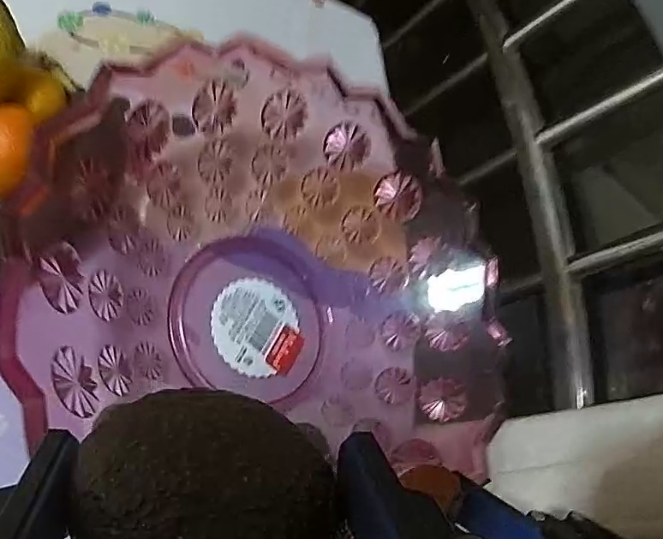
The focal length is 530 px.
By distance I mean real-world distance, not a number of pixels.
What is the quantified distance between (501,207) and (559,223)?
0.220 feet

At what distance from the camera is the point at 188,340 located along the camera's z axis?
0.260 metres

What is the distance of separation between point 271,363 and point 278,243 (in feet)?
0.235

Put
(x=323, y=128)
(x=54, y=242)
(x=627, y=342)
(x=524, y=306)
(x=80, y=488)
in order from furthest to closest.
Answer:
(x=524, y=306), (x=627, y=342), (x=323, y=128), (x=54, y=242), (x=80, y=488)

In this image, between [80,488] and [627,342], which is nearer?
[80,488]

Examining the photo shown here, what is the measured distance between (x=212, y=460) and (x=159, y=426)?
13 millimetres

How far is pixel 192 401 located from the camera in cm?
9.8

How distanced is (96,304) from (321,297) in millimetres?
142

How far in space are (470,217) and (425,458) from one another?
145mm

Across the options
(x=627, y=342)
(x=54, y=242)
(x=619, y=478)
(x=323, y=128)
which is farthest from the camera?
(x=627, y=342)

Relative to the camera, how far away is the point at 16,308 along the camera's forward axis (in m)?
0.156

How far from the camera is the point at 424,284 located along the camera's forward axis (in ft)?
1.067

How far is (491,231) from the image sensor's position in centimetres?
48.0

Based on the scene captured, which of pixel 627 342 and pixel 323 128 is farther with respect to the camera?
pixel 627 342

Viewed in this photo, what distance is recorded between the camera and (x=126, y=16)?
30.1 cm

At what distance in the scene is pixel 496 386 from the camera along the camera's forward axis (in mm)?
296

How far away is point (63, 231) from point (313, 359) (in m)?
0.161

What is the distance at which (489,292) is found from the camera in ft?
1.032

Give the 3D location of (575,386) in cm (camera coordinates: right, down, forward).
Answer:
(19.5, 8.5, 37.7)

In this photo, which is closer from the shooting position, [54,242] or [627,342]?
[54,242]

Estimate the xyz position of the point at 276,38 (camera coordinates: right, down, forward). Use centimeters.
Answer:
(-3.4, -17.6, 37.4)

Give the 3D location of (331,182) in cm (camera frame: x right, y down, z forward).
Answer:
(0.1, -5.2, 31.6)

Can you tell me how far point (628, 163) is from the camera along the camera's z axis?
1.266 feet
